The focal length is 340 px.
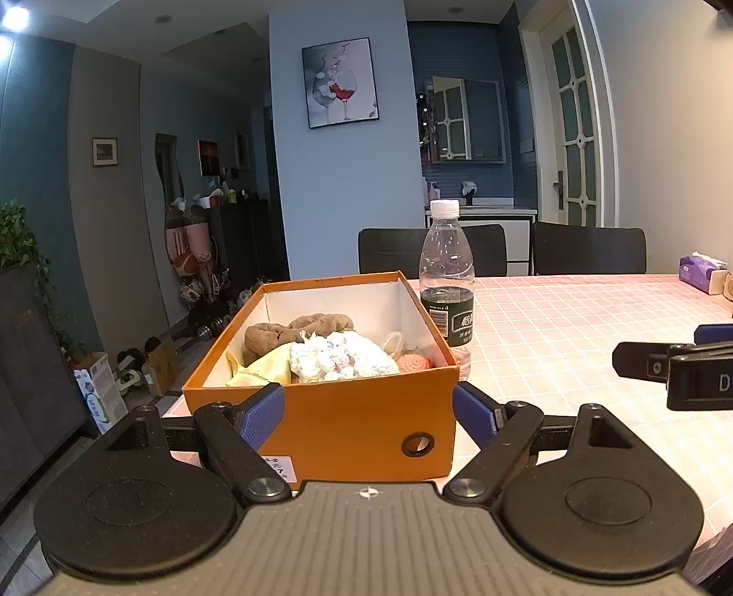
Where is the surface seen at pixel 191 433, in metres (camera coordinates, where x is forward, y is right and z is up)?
(0.089, -0.055, -0.038)

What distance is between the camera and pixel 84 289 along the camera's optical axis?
5.144ft

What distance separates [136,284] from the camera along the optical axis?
6.897ft

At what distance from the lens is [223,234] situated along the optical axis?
9.340ft

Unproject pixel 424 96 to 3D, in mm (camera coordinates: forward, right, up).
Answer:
(2172, 397, 1553)

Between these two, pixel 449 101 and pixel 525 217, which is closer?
pixel 525 217

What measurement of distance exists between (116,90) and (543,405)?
2891 millimetres

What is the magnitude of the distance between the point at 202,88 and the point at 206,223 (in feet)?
5.01

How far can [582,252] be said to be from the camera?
2.827 ft

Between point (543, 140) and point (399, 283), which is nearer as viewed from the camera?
point (399, 283)

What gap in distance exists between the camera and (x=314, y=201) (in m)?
2.08

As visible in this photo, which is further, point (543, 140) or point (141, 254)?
point (141, 254)

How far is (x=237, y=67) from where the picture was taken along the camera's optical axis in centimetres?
257.6

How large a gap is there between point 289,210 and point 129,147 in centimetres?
140.1

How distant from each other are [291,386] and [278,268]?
3779 mm

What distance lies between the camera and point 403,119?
6.104ft

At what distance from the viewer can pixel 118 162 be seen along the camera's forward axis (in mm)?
1782
